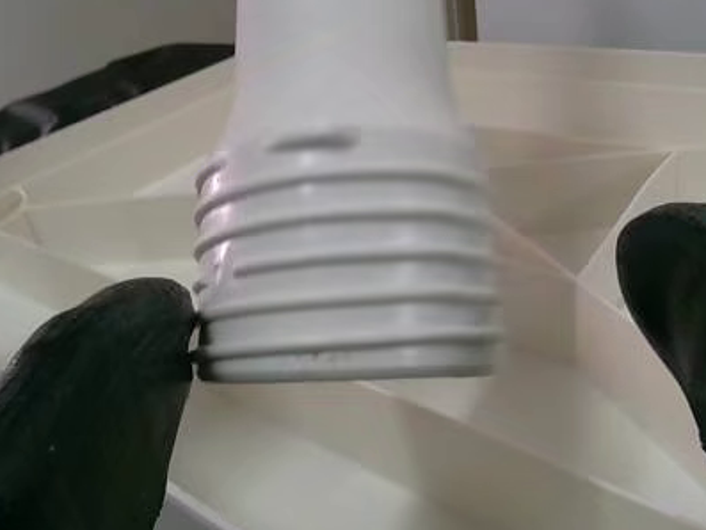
Is the ribbed underside near [347, 258] nearer to the point the photo was taken from than the surface at [639, 502]?
(1) Yes
(2) No
Answer: (1)
Is the surface at [29, 301] nearer to the point the photo was taken from than the surface at [383, 433]?
(1) No
(2) Yes
Answer: (1)
how far away is the surface at [278, 189] from the camera in this shot
(1) 3.6 inches
(2) 1.8 inches
(3) 7.1 inches
Answer: (1)
what is distance of the surface at [360, 169] to the camera
(1) 1.9 inches
(2) 1.0 inches
(3) 0.6 inches
(4) 3.4 inches
Answer: (4)
What's the spatial distance between the surface at [121, 523] and the surface at [29, 301]?
(1) 9.0 inches
(2) 2.1 inches
(3) 1.0 inches
(4) 4.4 inches
Answer: (1)
The surface at [121, 523] — depth?
(1) 1.3 inches
(2) 0.6 inches
(3) 6.3 inches
(4) 2.9 inches
Answer: (4)
how far away is the surface at [678, 321] from the camera in this shot
(1) 3.4 inches
(2) 1.8 inches
Answer: (1)
